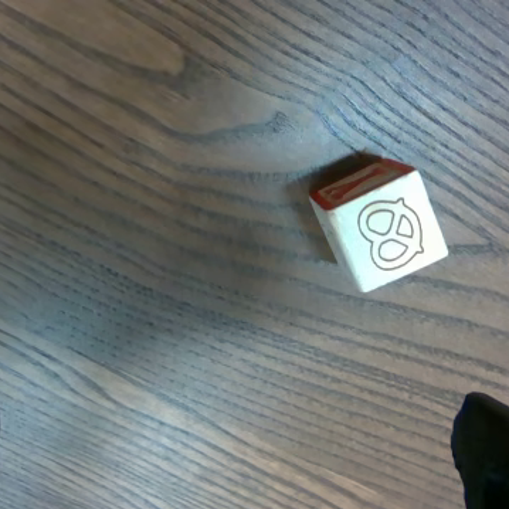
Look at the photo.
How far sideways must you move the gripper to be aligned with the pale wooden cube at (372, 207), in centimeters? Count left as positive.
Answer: -5.0
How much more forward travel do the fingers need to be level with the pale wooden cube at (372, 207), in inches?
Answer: 2.4
